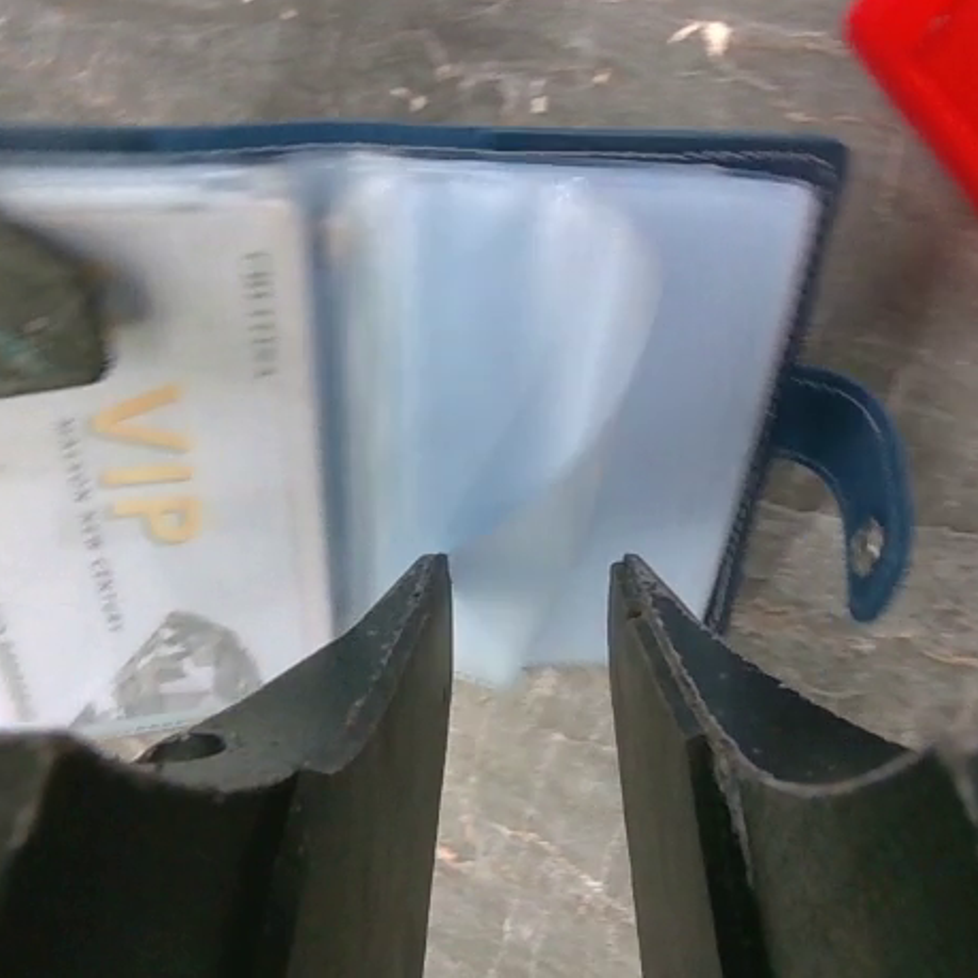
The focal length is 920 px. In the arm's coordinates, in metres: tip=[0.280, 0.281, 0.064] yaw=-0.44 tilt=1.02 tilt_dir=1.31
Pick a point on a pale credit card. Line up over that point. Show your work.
Pale credit card: pixel (88, 520)
Where the gripper would land: (528, 573)
Error right in the picture ~ -0.053 m
Error up in the picture ~ 0.008 m
Picture right, in the arm's axes = (cos(yaw), sin(yaw)) = (cos(-0.44), sin(-0.44)) = (0.905, -0.426)
Picture up, in the arm's axes = (-sin(yaw), cos(yaw)) = (0.426, 0.905)
Move = error right * picture right + error up * picture up = -0.053 * (0.905, -0.426) + 0.008 * (0.426, 0.905) = (-0.045, 0.030) m
Target = tip + move = (0.280, 0.281) + (-0.045, 0.030) = (0.235, 0.311) m
Distance to move = sqrt((-0.045)**2 + 0.030**2) = 0.054 m
Already lined up (within 0.02 m)? 0.054 >= 0.02, so no
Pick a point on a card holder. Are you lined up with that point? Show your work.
Card holder: pixel (459, 327)
Where the gripper would land: (528, 573)
Error right in the picture ~ 0.000 m
Error up in the picture ~ 0.033 m
Picture right, in the arm's axes = (cos(yaw), sin(yaw)) = (cos(-0.44), sin(-0.44)) = (0.905, -0.426)
Picture up, in the arm's axes = (-sin(yaw), cos(yaw)) = (0.426, 0.905)
Move = error right * picture right + error up * picture up = 0.000 * (0.905, -0.426) + 0.033 * (0.426, 0.905) = (0.014, 0.030) m
Target = tip + move = (0.280, 0.281) + (0.014, 0.030) = (0.294, 0.311) m
Distance to move = sqrt(0.014**2 + 0.030**2) = 0.033 m
Lined up (within 0.02 m)? 0.033 >= 0.02, so no
